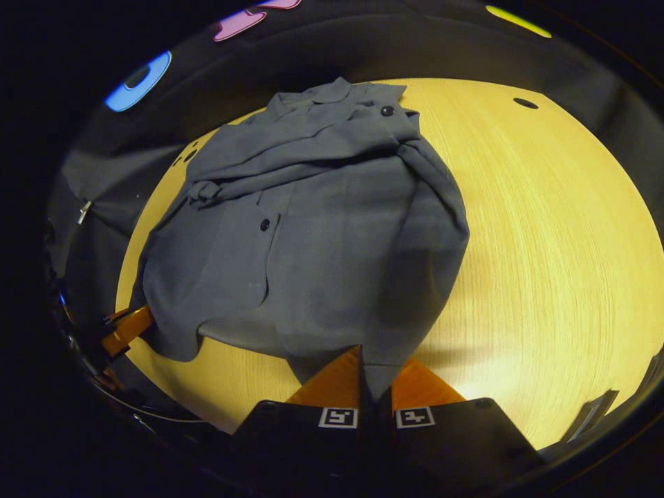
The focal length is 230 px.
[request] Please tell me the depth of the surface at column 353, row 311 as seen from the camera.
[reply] The surface at column 353, row 311 sits about 15.7 centimetres away.
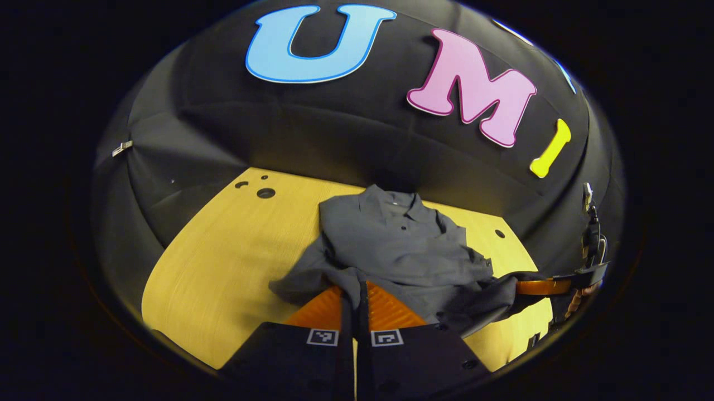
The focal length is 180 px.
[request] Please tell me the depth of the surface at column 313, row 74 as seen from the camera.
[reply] The surface at column 313, row 74 sits about 27.9 centimetres away.
